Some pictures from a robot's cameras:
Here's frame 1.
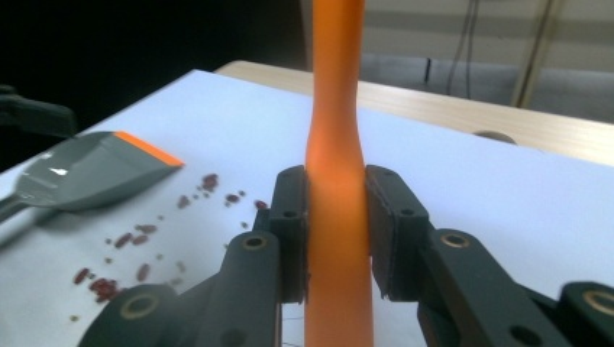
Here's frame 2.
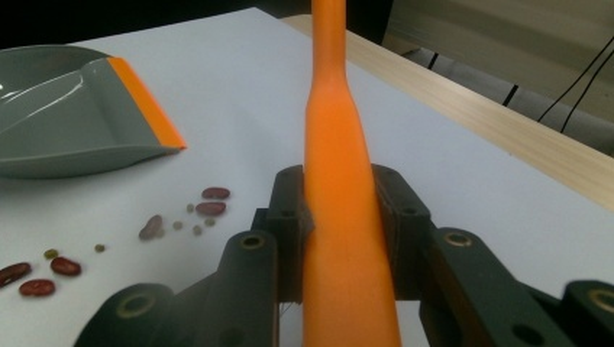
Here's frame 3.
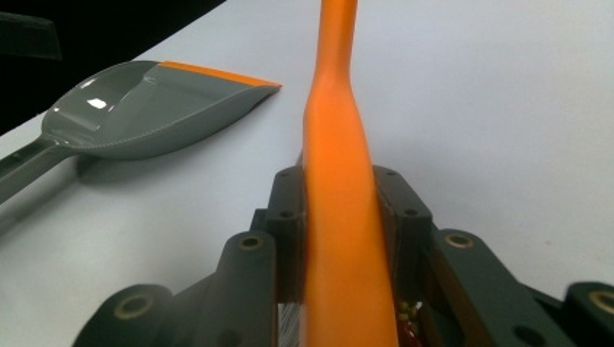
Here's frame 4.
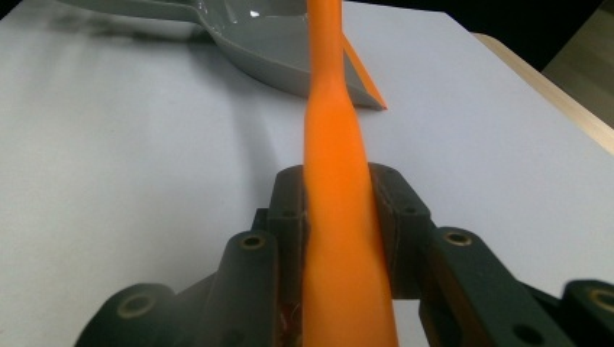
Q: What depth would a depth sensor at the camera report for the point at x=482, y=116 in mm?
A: I'd say 280 millimetres.
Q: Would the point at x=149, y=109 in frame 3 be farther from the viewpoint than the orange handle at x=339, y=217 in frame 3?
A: yes
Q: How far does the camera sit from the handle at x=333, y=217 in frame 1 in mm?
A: That's 89 millimetres.
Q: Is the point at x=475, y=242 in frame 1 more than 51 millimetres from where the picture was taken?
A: yes
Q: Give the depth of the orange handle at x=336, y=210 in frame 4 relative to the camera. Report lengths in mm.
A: Roughly 84 millimetres.
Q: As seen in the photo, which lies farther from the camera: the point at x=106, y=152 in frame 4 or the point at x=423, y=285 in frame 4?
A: The point at x=106, y=152 in frame 4, I'd say.
